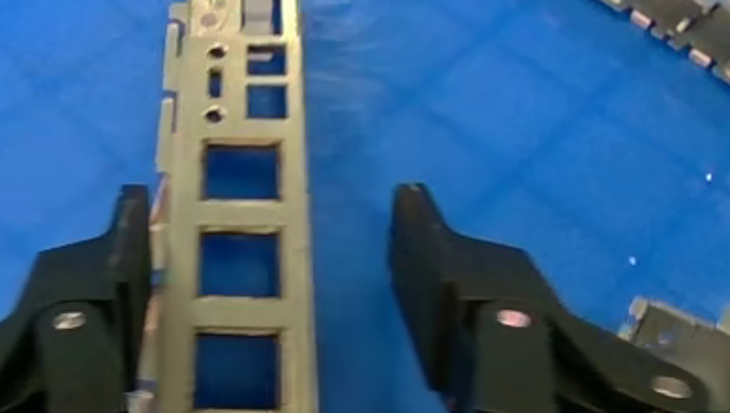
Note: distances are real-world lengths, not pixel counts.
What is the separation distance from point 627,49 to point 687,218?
0.05 metres

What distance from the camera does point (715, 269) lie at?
0.632 ft

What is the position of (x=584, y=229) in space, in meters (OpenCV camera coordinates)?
(0.048, 0.005, 0.195)

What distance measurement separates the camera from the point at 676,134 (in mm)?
213

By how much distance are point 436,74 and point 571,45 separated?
0.04 m

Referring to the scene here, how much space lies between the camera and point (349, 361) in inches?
6.77

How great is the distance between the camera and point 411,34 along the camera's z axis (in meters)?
0.22

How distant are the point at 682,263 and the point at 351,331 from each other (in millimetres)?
75

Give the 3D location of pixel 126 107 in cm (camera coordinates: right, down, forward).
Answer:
(-6.0, -2.5, 19.8)

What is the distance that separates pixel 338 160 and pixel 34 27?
9.1 centimetres

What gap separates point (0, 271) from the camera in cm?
17.0

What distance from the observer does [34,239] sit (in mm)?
176

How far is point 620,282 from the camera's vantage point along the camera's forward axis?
0.618 feet

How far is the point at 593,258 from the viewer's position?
0.19 metres

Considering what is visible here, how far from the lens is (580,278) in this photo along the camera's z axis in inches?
7.37

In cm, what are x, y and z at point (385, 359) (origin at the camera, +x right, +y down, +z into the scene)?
(0.4, 3.2, 17.3)

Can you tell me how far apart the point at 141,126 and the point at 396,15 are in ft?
0.25
